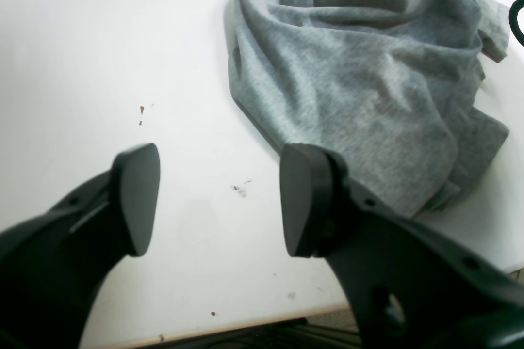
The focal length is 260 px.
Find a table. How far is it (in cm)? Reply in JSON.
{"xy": [32, 120], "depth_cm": 25.9}
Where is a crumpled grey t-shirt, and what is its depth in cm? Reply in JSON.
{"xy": [362, 97], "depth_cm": 22.6}
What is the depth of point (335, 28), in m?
0.255
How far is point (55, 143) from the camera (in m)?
0.245
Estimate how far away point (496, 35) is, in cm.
26.6
